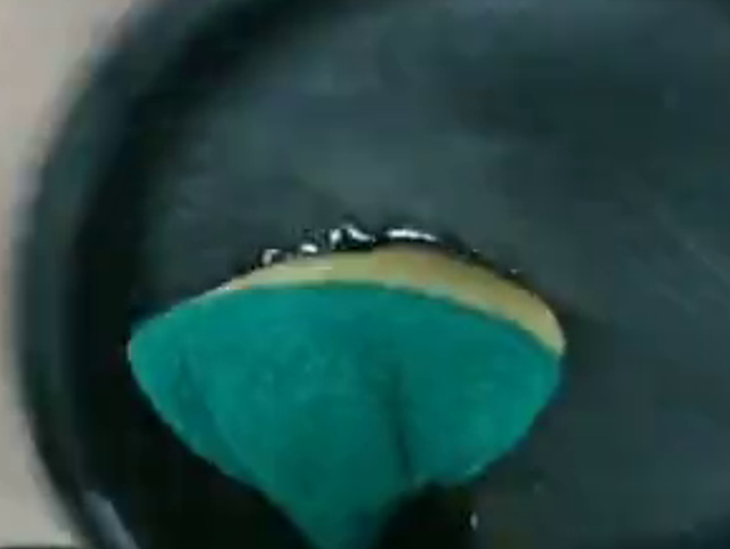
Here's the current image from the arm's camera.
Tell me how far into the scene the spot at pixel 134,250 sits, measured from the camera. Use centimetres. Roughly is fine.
17 cm.
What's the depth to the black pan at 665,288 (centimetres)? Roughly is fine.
16 cm.
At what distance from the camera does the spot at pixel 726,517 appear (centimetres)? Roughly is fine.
17 cm.
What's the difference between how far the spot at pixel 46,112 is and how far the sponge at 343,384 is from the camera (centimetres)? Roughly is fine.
4 cm.
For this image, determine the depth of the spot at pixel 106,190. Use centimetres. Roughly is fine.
16 cm.
